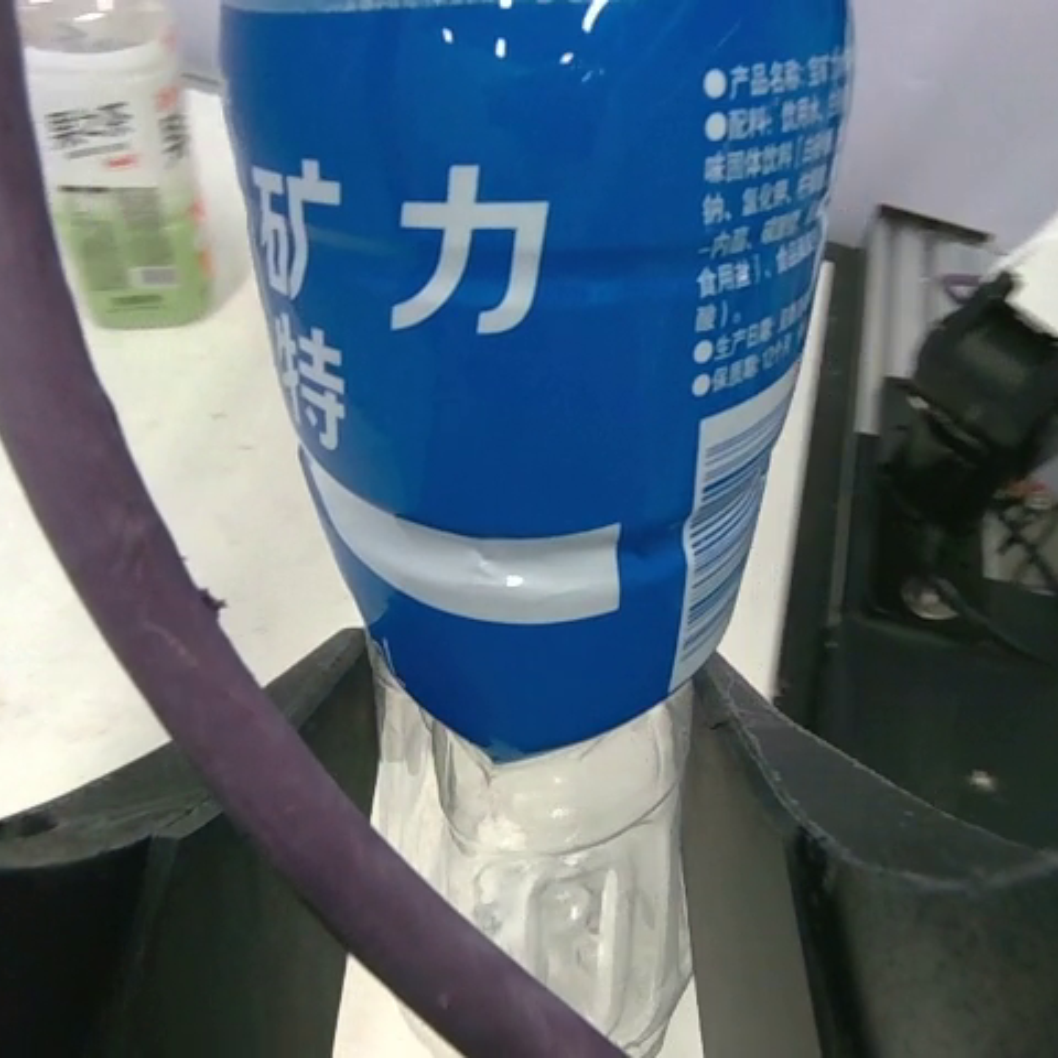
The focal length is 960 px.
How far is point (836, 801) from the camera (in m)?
0.083
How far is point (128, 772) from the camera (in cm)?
9.1
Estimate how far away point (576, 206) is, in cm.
7.0
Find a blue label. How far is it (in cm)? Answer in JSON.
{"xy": [534, 166], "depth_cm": 6.8}
